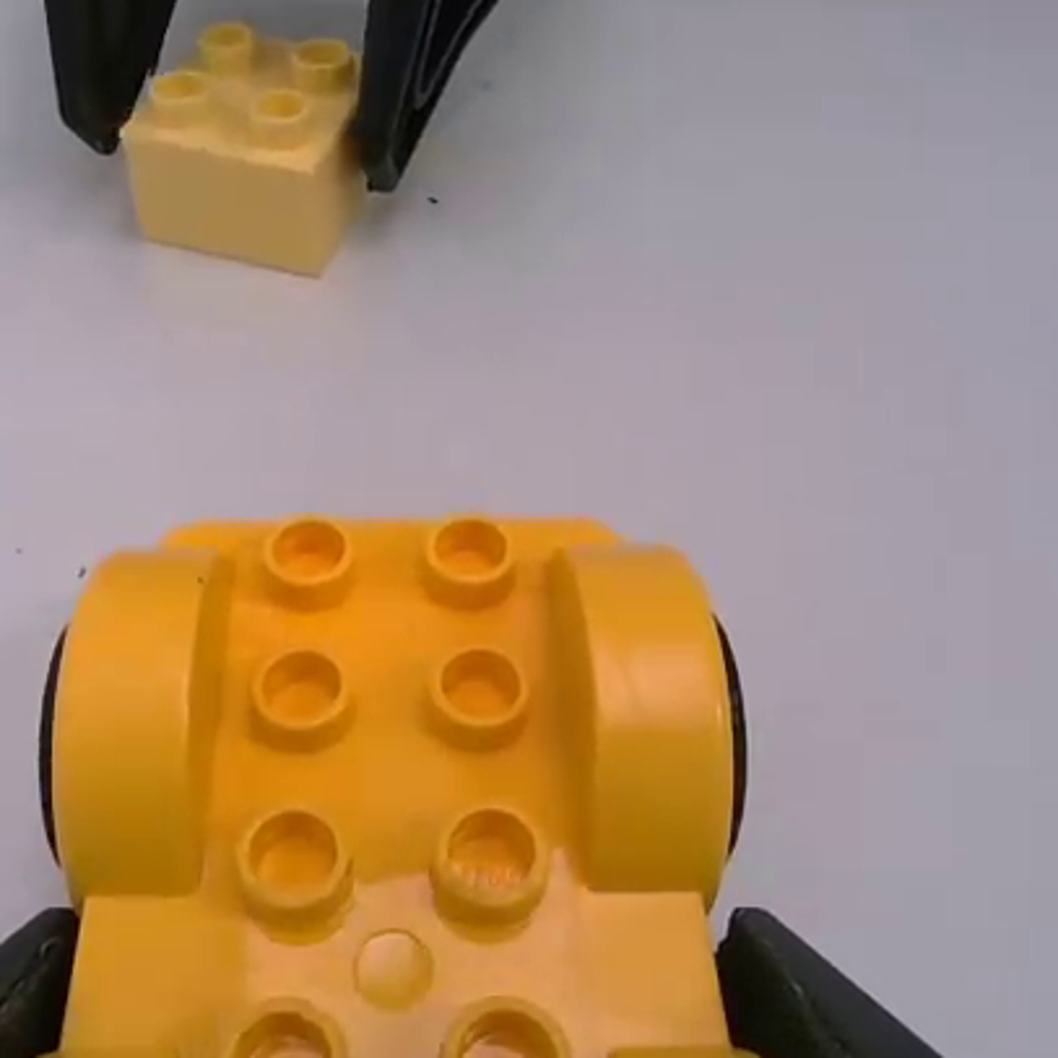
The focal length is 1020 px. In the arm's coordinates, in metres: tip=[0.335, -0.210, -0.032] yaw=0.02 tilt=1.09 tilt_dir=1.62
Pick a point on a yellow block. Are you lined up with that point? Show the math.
Yellow block: pixel (245, 172)
Spot straight below the gripper: (391, 973)
Gap right in the image ≈ -0.021 m
Gap up in the image ≈ 0.113 m
Image right, in the arm's axes = (cos(yaw), sin(yaw)) = (cos(0.02), sin(0.02)) = (1.000, 0.020)
Image up, in the arm's axes = (-sin(yaw), cos(yaw)) = (-0.020, 1.000)
Move = gap right × image right + gap up × image up = -0.021 × (1.000, 0.020) + 0.113 × (-0.020, 1.000) = (-0.023, 0.113) m
New position = tip + move = (0.335, -0.210) + (-0.023, 0.113) = (0.312, -0.097) m
Distance to move = √((-0.023)² + 0.113²) = 0.115 m
Lined up (within 0.02 m)? 0.115 ≥ 0.02, so no
